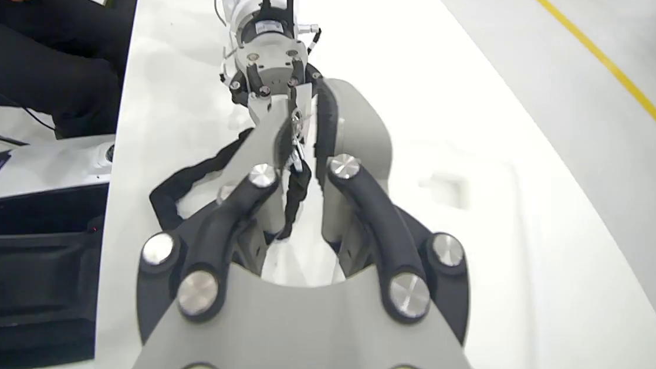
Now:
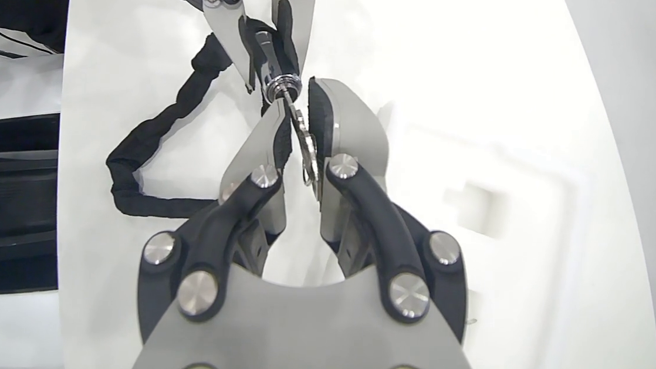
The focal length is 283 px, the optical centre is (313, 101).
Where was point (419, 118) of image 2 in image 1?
[387, 133]
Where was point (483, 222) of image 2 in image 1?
[449, 205]
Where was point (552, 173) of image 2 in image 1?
[492, 163]
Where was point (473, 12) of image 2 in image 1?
[416, 69]
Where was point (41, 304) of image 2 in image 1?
out of view
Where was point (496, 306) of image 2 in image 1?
[475, 270]
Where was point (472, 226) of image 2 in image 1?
[441, 208]
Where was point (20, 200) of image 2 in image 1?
[25, 278]
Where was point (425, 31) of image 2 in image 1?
[385, 83]
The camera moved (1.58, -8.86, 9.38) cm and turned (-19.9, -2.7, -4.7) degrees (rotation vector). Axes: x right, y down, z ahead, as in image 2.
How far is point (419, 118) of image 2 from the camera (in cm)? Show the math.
Match in image 1: (387, 133)
Lens distortion: small
Without the rotation = (387, 133) rotated by (19.9, 2.7, 4.7) degrees = (404, 40)
Shift in y = 40 − 118 = -78 px
Pixels from centre = 40 − 101 = -61 px
Depth = (focal length × move down − pixels from centre × move ahead) ÷ shift = (283 × (-8.86) − (-61) × 9.38) ÷ (-78) = (-2507.38 − (-572.18)) ÷ (-78) = -1935.2 ÷ (-78) = 24.8 cm
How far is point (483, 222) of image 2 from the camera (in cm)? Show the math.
Match in image 1: (449, 205)
Lens distortion: too large to triangulate
Estimated depth ≈ 24.1 cm
